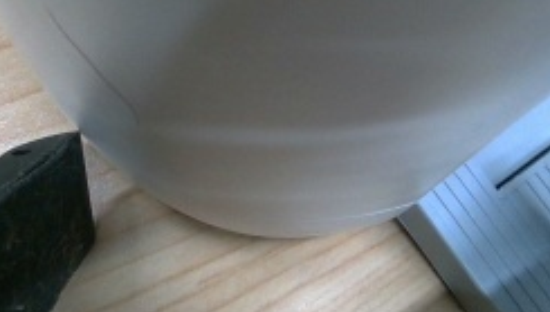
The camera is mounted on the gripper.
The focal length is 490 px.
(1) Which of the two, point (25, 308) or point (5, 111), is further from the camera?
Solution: Point (5, 111)
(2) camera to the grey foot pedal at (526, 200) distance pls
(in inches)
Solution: 3.4 in
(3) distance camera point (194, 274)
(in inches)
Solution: 3.6 in
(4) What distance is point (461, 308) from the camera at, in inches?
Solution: 3.7 in
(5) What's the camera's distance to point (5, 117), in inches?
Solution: 4.0 in
